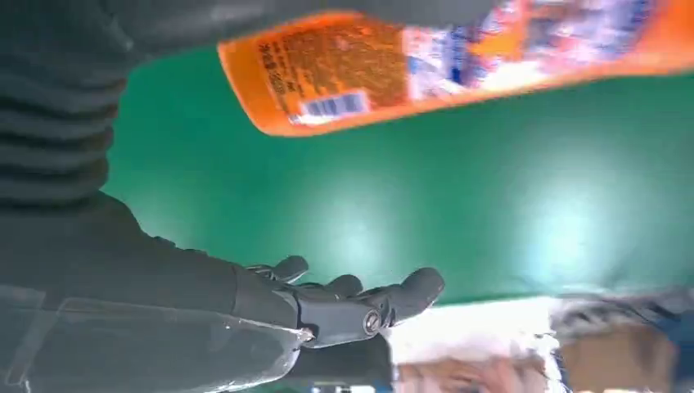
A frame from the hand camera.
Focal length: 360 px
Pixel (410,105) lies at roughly 16.8 cm from the camera.
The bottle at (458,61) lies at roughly 15.2 cm from the camera.
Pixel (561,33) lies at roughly 14.3 cm from the camera.
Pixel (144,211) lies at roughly 40.1 cm from the camera.
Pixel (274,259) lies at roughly 49.4 cm from the camera.
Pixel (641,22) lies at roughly 13.9 cm from the camera.
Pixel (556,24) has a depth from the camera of 14.0 cm.
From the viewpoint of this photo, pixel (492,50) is 14.9 cm away.
